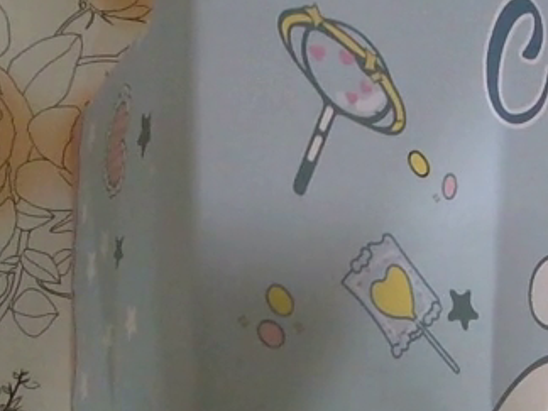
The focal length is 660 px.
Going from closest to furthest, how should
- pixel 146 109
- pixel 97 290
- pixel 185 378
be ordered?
pixel 185 378 < pixel 146 109 < pixel 97 290

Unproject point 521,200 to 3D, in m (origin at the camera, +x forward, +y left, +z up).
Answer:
(0.103, -0.039, 0.001)

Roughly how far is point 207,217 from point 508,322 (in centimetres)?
5.0

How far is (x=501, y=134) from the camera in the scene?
0.103m

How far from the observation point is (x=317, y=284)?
8.2 cm

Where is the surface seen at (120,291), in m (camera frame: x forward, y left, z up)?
(0.103, 0.024, -0.014)

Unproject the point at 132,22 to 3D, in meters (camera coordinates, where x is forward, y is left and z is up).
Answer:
(0.161, 0.033, 0.043)

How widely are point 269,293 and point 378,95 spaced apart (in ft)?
0.107

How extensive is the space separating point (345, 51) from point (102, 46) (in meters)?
0.083

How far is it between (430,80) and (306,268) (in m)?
0.036

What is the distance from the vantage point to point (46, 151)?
0.473 ft

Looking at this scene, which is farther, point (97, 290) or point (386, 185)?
point (97, 290)

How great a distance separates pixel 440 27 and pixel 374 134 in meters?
0.023

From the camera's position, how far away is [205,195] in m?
0.076

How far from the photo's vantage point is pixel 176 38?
0.281ft

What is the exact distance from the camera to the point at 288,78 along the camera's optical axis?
85 mm

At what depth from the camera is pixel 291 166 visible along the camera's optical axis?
8.3 cm

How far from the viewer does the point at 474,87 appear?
10.2 cm

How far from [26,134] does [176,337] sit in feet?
0.274

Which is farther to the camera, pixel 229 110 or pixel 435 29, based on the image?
pixel 435 29

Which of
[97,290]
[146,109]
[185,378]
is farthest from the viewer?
[97,290]

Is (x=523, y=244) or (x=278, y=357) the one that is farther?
(x=523, y=244)

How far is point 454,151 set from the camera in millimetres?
98
